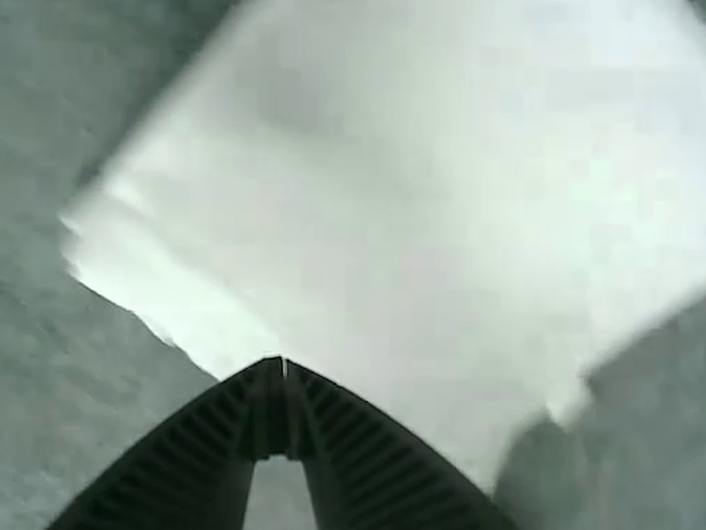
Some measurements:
how far between point (61, 81) and point (455, 339)
I need it in m.

about 0.149 m

How far from the camera would you say point (237, 113) is? I need it in m.

about 0.190 m

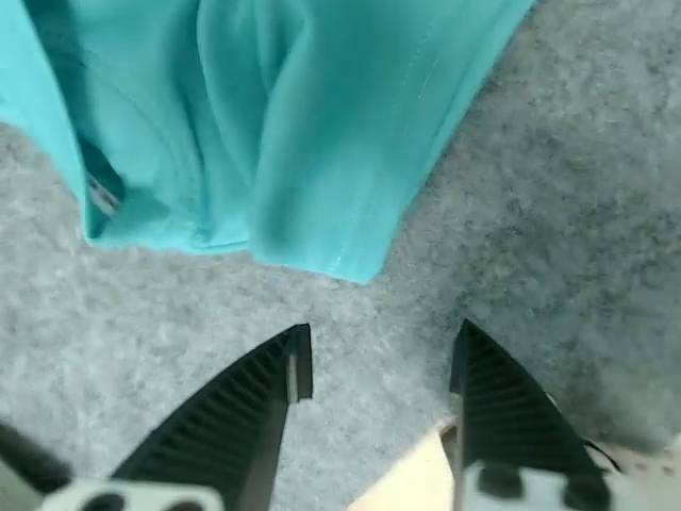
how far between point (221, 43) and point (95, 45)
I need it in m.

about 0.037 m

How far from the camera would you say point (95, 45) is? I need it in m.

about 0.143 m

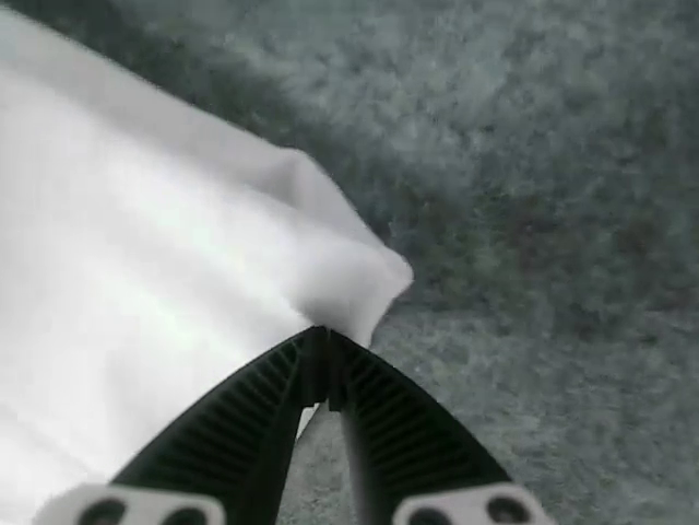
how far between point (536, 53) and point (28, 389)
I need it in m.

about 0.168 m

How far from the camera would you say point (28, 389) is? I need it in m.

about 0.151 m

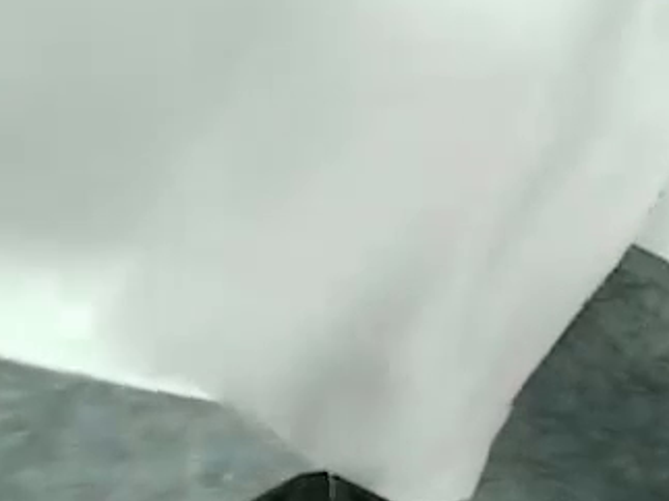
how far between point (404, 13) and point (141, 3)
I need it in m.

about 0.039 m

How far from the camera would you say point (404, 13) is? I need it in m.

about 0.147 m

